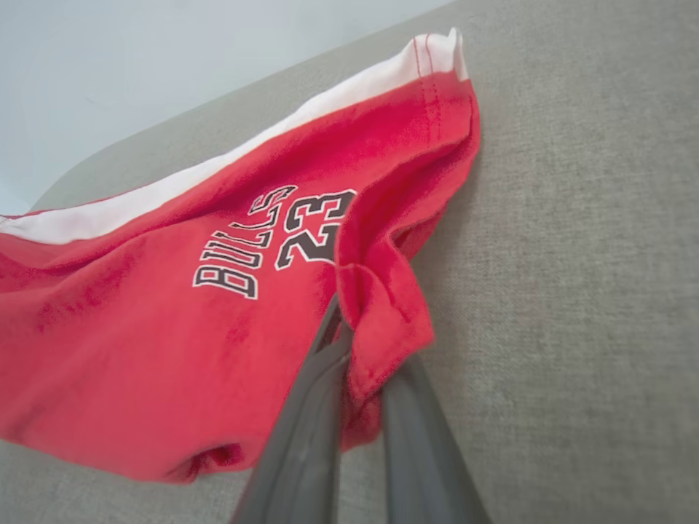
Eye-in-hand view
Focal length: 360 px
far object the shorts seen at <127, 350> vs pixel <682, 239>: shorts seen at <127, 350>
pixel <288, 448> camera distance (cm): 6.0
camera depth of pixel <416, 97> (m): 0.145
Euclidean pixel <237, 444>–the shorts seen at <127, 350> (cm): 6.4
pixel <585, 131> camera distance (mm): 126
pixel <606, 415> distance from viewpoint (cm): 7.9
